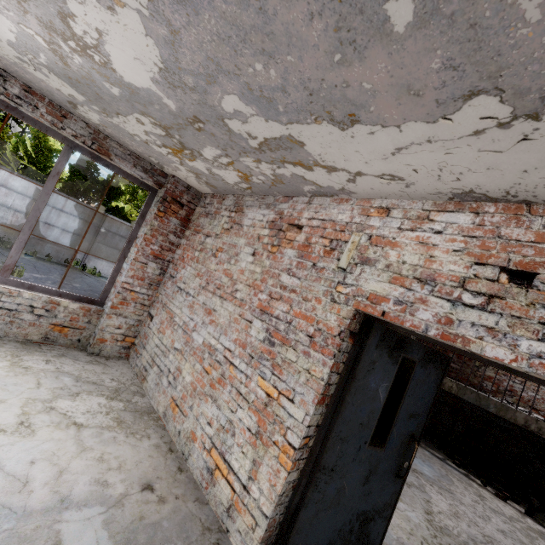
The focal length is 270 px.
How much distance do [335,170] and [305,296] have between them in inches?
45.8

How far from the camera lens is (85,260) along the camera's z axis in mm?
16578

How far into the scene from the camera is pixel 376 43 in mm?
1172

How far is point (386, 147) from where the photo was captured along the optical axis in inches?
70.0

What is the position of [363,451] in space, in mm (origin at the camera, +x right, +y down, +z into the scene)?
(833, 1646, 2502)

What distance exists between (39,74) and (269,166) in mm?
2692

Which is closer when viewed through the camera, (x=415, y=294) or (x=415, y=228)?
(x=415, y=294)

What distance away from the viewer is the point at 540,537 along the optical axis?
4.72 m

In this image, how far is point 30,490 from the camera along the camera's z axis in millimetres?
2016

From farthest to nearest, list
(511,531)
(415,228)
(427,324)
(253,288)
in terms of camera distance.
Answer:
(511,531) > (253,288) > (415,228) > (427,324)

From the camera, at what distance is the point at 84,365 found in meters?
3.96

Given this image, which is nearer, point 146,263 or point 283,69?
point 283,69

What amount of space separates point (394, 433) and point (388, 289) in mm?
1543

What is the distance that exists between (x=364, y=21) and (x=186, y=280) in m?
3.78

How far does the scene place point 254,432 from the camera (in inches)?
98.3

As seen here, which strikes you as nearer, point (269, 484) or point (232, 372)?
point (269, 484)

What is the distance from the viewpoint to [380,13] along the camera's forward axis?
1060mm

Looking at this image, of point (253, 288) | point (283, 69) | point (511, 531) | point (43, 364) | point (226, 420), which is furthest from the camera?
point (511, 531)

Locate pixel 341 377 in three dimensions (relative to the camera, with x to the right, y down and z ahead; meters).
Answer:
(0.59, 0.90, 2.34)

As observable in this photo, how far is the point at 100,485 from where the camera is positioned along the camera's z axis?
2.28 metres

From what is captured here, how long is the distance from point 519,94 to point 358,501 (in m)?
3.22

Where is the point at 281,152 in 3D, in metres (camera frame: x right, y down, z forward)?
(0.08, -1.05, 2.38)

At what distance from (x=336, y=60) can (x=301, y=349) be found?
2.07 meters
